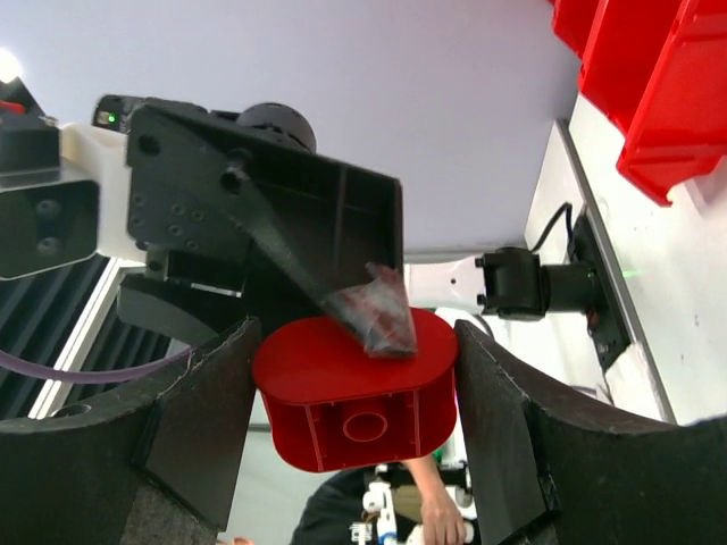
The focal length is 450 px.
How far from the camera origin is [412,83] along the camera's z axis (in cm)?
68.0

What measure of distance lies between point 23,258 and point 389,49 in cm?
58.3

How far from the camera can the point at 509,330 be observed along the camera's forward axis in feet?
3.71

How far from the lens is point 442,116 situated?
2.369 feet

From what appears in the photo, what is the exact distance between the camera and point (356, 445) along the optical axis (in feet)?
0.45

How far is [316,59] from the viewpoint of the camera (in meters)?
0.66

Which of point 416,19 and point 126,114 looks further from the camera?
point 416,19

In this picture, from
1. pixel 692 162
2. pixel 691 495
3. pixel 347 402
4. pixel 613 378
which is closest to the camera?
pixel 691 495

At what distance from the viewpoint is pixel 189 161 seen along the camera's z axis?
153mm

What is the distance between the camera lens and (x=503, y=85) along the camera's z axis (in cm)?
67.2

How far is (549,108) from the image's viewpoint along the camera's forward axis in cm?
69.6

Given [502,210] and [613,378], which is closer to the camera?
[613,378]

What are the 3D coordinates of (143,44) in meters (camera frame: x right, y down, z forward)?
(-0.339, -0.334, 0.653)

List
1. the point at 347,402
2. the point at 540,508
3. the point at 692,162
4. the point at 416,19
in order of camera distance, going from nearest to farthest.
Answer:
the point at 540,508 → the point at 347,402 → the point at 692,162 → the point at 416,19

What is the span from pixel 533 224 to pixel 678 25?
0.61m

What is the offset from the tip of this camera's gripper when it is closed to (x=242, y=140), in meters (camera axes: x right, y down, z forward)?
(-0.042, -0.065, 0.011)

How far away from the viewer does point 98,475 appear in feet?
0.20

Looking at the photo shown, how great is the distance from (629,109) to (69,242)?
0.45 meters

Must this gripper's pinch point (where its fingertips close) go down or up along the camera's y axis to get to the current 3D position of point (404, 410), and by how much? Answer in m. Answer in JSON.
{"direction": "down", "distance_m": 0.023}

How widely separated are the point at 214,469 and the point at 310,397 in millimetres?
30

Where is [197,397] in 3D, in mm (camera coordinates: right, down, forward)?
(-36, 26, 92)

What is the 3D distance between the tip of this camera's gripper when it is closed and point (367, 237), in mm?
35

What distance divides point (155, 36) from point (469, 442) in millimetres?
736

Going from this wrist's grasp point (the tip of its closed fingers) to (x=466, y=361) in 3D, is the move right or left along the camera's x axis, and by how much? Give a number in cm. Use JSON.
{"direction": "right", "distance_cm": 3.0}

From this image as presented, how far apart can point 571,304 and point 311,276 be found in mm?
498

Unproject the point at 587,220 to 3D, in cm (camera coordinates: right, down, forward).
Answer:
(28.2, -6.5, 58.0)

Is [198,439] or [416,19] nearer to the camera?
[198,439]
